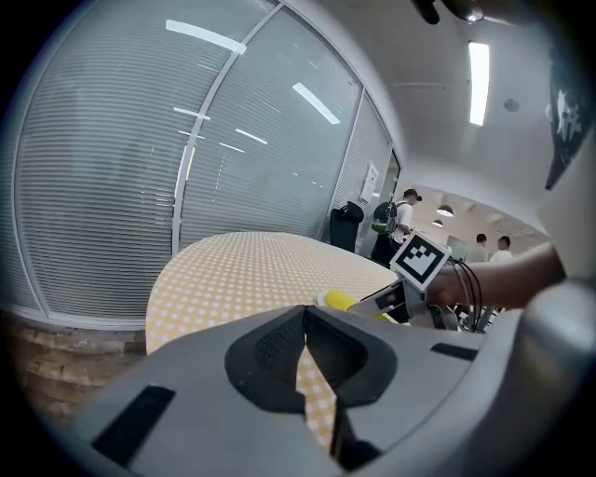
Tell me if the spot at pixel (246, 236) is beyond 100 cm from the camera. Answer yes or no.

no

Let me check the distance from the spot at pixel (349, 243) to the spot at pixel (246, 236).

~102.5 cm

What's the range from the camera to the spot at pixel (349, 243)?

The camera is 133.6 cm from the spot at pixel (349, 243).

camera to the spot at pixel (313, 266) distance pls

Close to 50.7 cm.

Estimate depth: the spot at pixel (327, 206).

Around 122.3 cm.

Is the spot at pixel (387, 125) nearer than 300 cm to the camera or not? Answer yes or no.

yes

